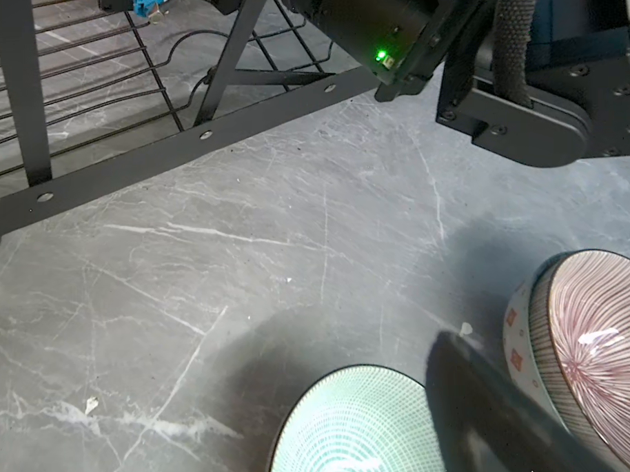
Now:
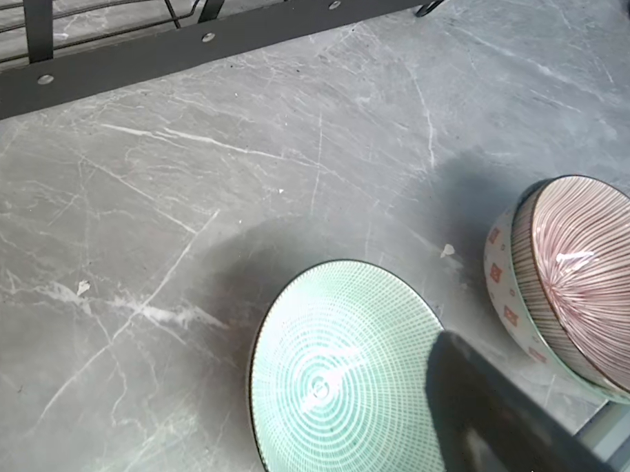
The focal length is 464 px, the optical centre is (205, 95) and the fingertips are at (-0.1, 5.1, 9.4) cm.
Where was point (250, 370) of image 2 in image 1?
out of view
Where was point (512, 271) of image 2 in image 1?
[533, 359]
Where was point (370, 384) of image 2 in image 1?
out of view
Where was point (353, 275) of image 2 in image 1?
[368, 379]
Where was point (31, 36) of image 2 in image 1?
[27, 162]
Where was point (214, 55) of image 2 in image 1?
[214, 147]
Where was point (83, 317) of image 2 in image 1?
[92, 439]
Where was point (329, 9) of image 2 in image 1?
[325, 93]
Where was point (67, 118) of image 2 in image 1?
[69, 221]
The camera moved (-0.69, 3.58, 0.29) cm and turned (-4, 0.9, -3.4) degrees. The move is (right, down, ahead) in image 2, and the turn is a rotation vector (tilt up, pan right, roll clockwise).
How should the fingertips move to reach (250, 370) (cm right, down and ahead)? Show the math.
Same point in image 1: out of view, so can't triangulate
Depth by eye ≈ 21.0 cm
Right of the camera ≈ 2.0 cm
Down from the camera ≈ 11.7 cm
Offset = (right, down, depth) - fingertips = (2.0, 11.7, 21.0) - (-0.1, 5.1, 9.4) = (2.1, 6.6, 11.6) cm
Between the fingers? no
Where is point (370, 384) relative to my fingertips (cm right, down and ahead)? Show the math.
Same point in image 1: out of view, so can't triangulate
Depth by eye ≈ 26.0 cm
Right of the camera ≈ 9.3 cm
Down from the camera ≈ 15.2 cm
Offset = (right, down, depth) - fingertips = (9.3, 15.2, 26.0) - (-0.1, 5.1, 9.4) = (9.4, 10.1, 16.6) cm
Between the fingers? no
